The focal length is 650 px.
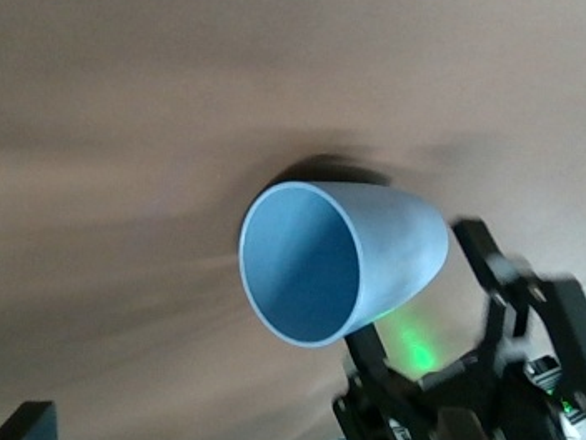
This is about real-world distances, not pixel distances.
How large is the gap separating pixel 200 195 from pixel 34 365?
14.0cm

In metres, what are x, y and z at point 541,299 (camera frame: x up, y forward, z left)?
(-0.041, 0.340, -0.131)

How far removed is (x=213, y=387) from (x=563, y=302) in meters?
0.289

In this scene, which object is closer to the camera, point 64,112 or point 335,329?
point 64,112

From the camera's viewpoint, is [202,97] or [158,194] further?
[158,194]

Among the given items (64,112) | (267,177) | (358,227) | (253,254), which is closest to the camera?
(64,112)

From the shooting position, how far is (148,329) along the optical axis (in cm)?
37.8

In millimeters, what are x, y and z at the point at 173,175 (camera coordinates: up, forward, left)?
(19, 272, 50)

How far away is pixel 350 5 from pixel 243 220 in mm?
125

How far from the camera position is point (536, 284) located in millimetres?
344

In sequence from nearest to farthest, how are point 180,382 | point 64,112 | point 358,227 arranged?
point 64,112 → point 358,227 → point 180,382

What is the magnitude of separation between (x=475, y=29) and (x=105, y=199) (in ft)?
0.596

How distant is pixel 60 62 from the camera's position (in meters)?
0.197

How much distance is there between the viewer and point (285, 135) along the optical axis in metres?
0.288

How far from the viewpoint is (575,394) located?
1.050 feet

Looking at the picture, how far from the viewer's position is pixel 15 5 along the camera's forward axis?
0.174 m

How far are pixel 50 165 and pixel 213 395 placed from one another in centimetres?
34.3

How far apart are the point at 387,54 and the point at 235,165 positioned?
8.2cm

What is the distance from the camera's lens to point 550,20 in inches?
12.68

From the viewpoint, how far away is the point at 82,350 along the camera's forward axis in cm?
35.7

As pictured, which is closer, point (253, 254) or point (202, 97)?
point (202, 97)

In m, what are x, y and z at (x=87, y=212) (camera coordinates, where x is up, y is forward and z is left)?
(0.003, 0.263, 0.084)

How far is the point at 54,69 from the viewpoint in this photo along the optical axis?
0.197 m
